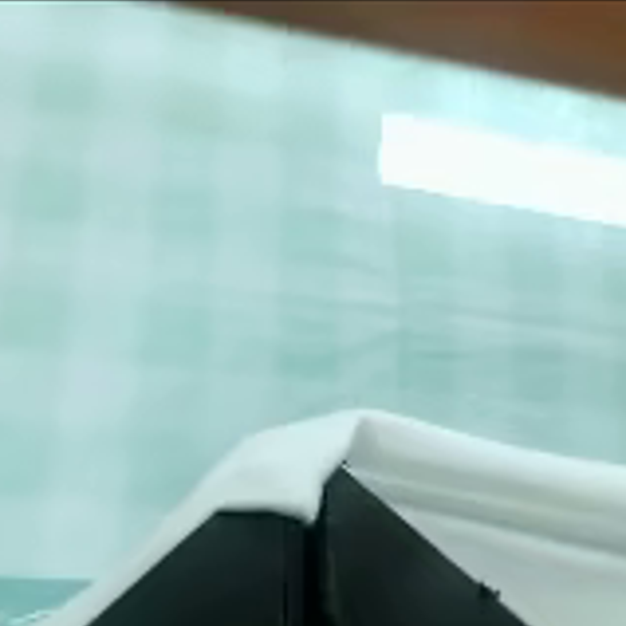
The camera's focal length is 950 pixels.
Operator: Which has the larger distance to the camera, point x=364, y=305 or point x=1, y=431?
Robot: Looks like point x=364, y=305.
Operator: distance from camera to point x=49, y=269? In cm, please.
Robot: 52.2 centimeters, roughly.
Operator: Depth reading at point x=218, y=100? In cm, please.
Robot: Estimated at 59.8 centimeters.
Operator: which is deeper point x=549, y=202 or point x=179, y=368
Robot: It's point x=549, y=202.
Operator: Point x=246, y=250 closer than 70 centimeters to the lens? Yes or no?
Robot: Yes.
